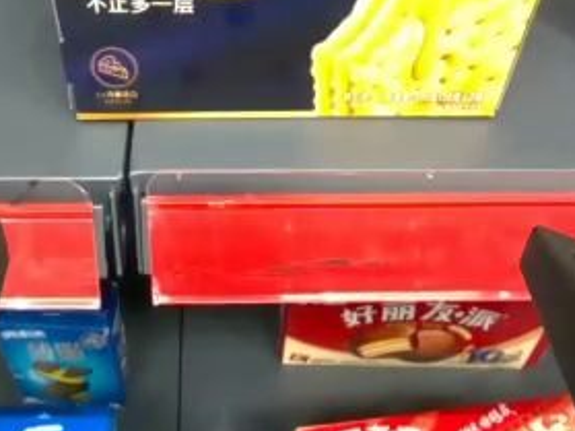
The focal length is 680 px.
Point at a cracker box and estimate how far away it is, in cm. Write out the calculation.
Position in the image: (273, 7)
Edge pixels: (54, 7), (534, 7)
Size in pixels = 534 - 54 = 480 px
Actual size ~ 15.8 cm
Distance = focal length * actual size / size in pixels = 680 * 15.8 / 480 = 22.4 cm
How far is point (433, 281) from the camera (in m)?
0.264
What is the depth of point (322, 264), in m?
0.258
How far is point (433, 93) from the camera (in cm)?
24.8
